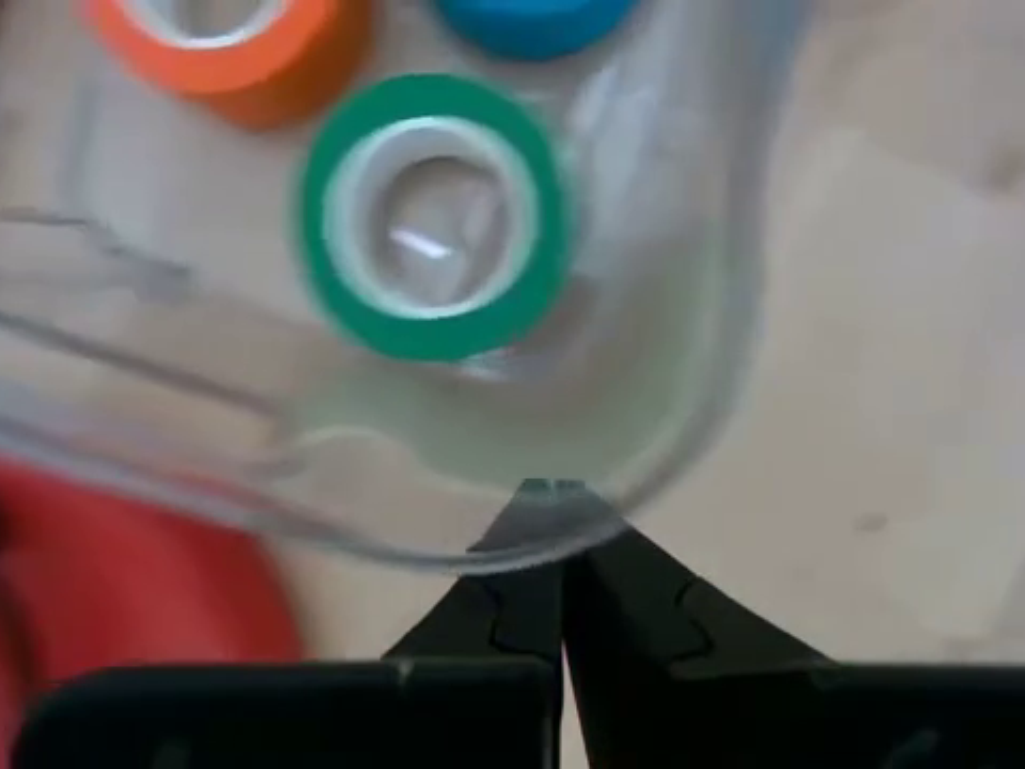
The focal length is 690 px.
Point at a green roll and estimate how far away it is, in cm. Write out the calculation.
Position in the image: (419, 118)
Edge pixels: (433, 75), (433, 359)
Size in the image = 359 - 75 = 284 px
True size ~ 6.0 cm
Depth = focal length * true size / size in the image = 690 * 6.0 / 284 = 14.6 cm
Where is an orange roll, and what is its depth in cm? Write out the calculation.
Position in the image: (261, 73)
Edge pixels: (129, 65), (359, 65)
Size in the image = 359 - 129 = 230 px
True size ~ 5.1 cm
Depth = focal length * true size / size in the image = 690 * 5.1 / 230 = 15.3 cm
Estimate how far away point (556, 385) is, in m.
0.177
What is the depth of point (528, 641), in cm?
6.2
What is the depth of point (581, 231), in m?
0.173
